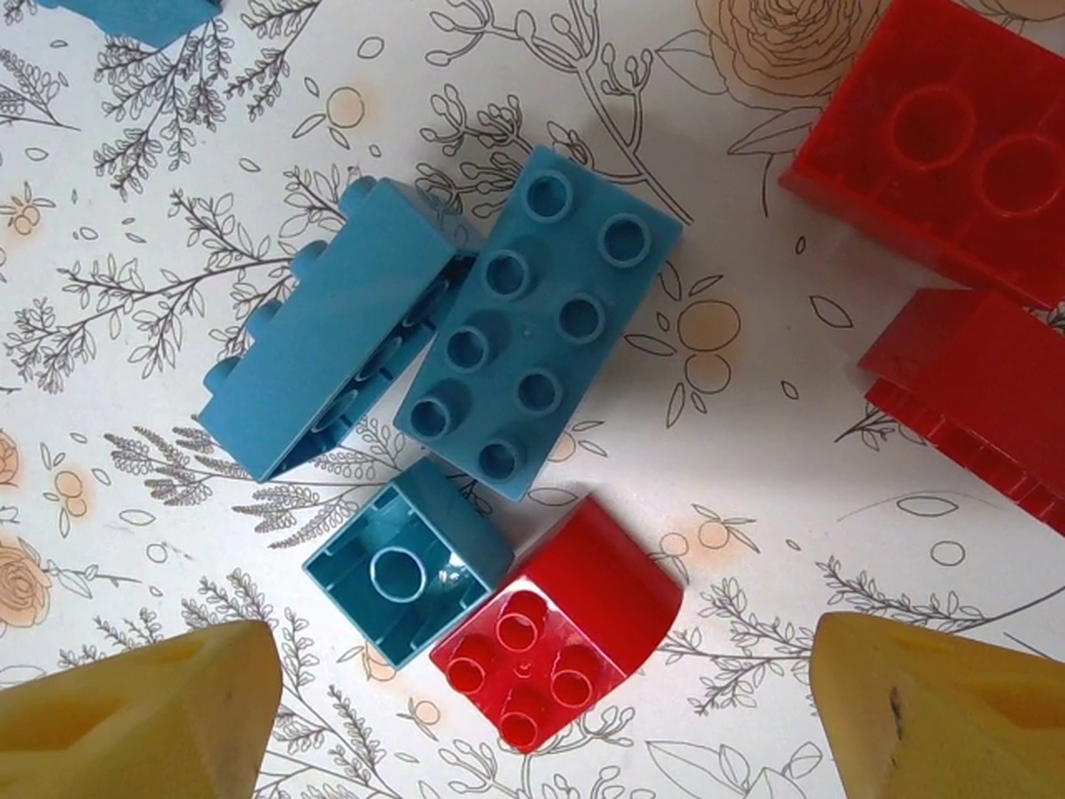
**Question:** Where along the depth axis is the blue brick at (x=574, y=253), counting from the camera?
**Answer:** It's about 121 millimeters away.

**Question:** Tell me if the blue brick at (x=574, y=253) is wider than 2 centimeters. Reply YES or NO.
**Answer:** YES

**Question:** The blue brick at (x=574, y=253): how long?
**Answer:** Approximately 62 millimeters.

